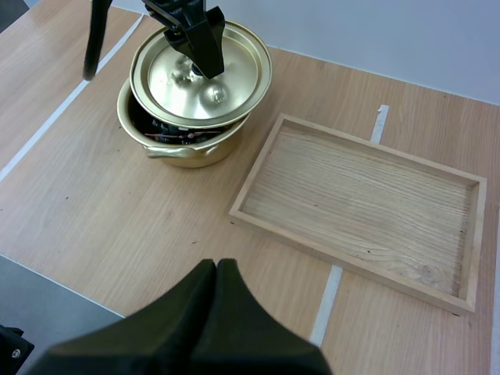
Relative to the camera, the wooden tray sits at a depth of 350 millimeters.
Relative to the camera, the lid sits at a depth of 337 millimeters.
